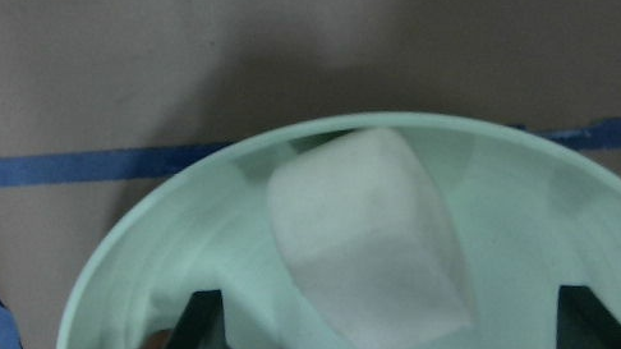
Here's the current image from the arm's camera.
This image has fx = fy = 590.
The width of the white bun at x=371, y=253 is 5.0 cm.
